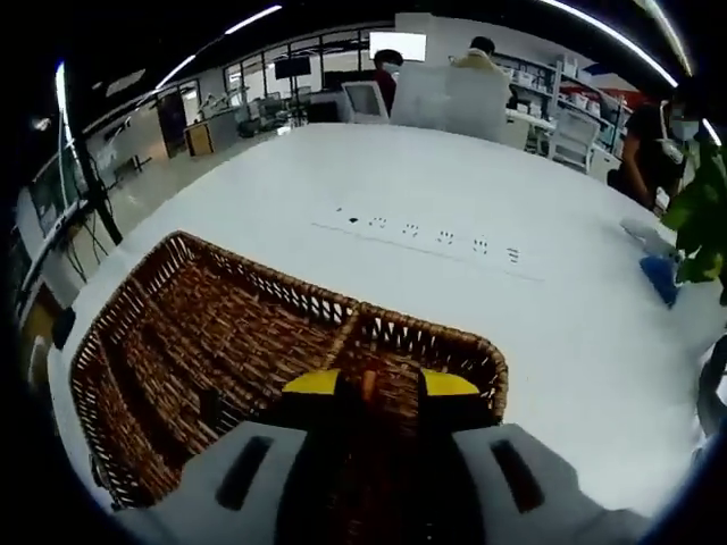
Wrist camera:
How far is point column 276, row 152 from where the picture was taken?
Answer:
55.8 centimeters
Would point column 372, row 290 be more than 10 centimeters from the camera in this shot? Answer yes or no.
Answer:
yes
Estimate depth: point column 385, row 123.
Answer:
168.6 centimeters
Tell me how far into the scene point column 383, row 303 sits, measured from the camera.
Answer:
21.4 centimeters
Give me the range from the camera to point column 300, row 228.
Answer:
29.7 centimeters
